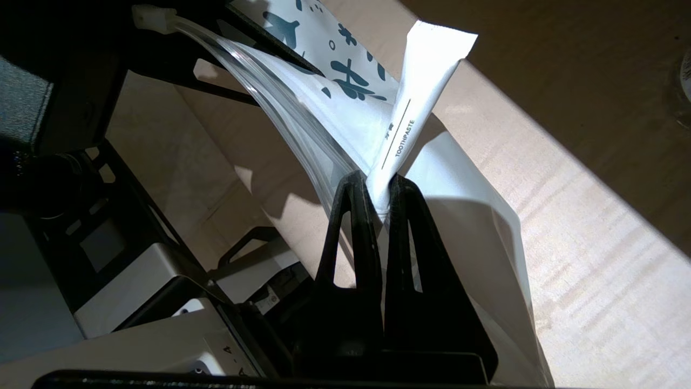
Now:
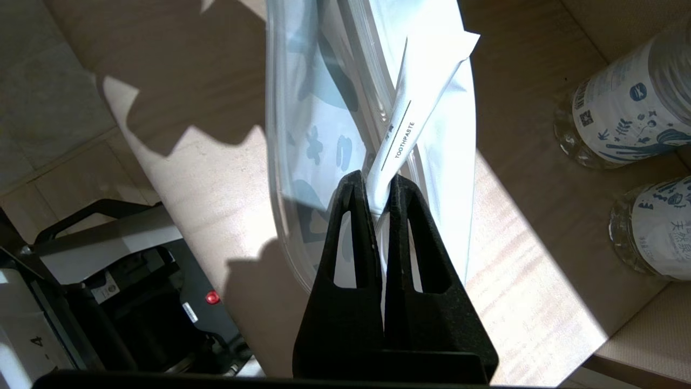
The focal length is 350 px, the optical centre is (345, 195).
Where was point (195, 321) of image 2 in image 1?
hidden
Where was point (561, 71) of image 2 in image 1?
[669, 30]
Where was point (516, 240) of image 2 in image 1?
[627, 238]
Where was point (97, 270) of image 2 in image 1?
[260, 286]
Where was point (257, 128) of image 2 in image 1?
hidden
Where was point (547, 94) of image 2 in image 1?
[650, 63]
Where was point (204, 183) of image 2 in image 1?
[312, 226]
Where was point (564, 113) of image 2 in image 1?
[673, 85]
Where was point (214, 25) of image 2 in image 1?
hidden
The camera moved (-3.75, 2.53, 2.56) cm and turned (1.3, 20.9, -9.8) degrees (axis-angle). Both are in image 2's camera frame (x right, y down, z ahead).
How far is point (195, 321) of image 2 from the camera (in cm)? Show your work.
In image 1: hidden, so can't triangulate
Estimated depth ≈ 68.1 cm
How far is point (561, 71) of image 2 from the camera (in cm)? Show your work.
In image 1: (669, 30)
Lens distortion: small
With the camera's turn undone = (669, 30) rotated by (-1.3, -20.9, 9.8) degrees = (500, 109)
Parallax in x = 500 - 561 = -61 px
Pixels from centre = 500 - 345 = 155 px
Depth = (focal length · move right - pixels from centre · move ahead) / parallax = (350 · (-3.75) - 155 · 2.56) / (-61) = (-1312.5 - 396.8) / (-61) = -1709.3 / (-61) = 28.0 cm
